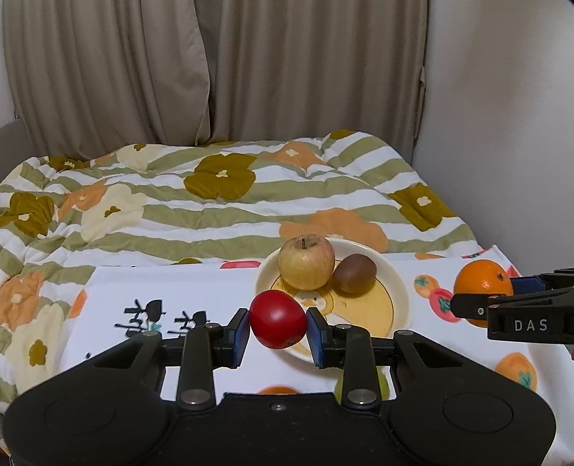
Input: The surface at (219,111) is how far from the camera?
a) 2.318 meters
b) 0.566 meters
c) 0.280 meters
d) 1.146 meters
Output: d)
Input: From the camera, how far is the surface at (338,200)?
a) 0.482 meters
b) 0.842 meters
Output: b)
Input: Which object, the surface at (358,226) or the surface at (145,163), has more distance to the camera?
a) the surface at (358,226)
b) the surface at (145,163)
Output: b)
Input: How far back from the lens is the surface at (122,325)?
a) 0.521 meters
b) 0.306 meters
Output: b)
Input: distance the surface at (164,141) and the surface at (358,226)
a) 0.298 meters
b) 0.537 meters
c) 0.969 meters
d) 1.747 meters
Output: c)
Input: Checking: how far is the surface at (107,103) from the surface at (145,163)?
a) 0.180 meters
b) 0.269 meters
c) 0.403 meters
d) 0.602 meters
Output: c)
Input: I'd like to know the distance between the surface at (122,325) and the surface at (219,111).
a) 0.227 meters
b) 0.381 meters
c) 1.070 meters
d) 0.638 meters
Output: c)
Input: Does the surface at (164,141) sit beyond the 0.7 meters mark from the camera?
a) Yes
b) No
Output: a)
